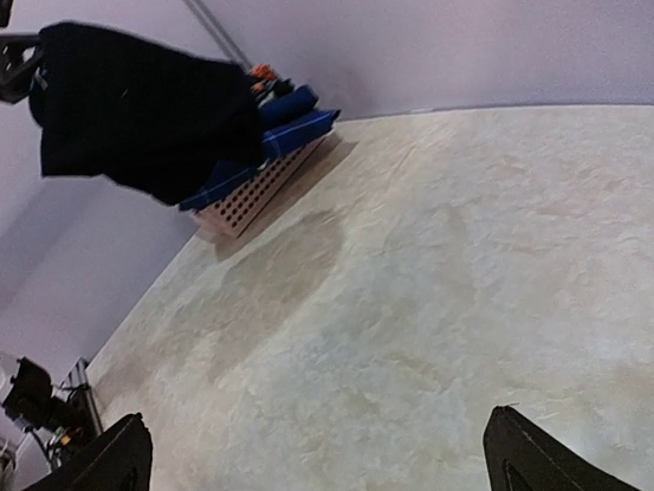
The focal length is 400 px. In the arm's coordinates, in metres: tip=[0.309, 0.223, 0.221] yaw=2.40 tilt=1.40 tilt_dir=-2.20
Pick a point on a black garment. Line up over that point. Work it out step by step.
Black garment: pixel (135, 110)
Spot straight below the gripper: below the picture
Offset right in the picture ≈ -0.150 m
Offset up in the picture ≈ 0.307 m
Picture right, in the arm's axes = (cos(yaw), sin(yaw)) = (cos(2.40), sin(2.40)) = (-0.737, 0.675)
Picture up, in the arm's axes = (-sin(yaw), cos(yaw)) = (-0.675, -0.737)
Move = offset right * picture right + offset up * picture up = -0.150 * (-0.737, 0.675) + 0.307 * (-0.675, -0.737) = (-0.097, -0.328) m
New position = tip + move = (0.309, 0.223) + (-0.097, -0.328) = (0.212, -0.105) m
Length of the move = sqrt((-0.097)^2 + (-0.328)^2) = 0.342 m
Lined up to begin with (within 0.02 m)? 0.342 >= 0.02, so no
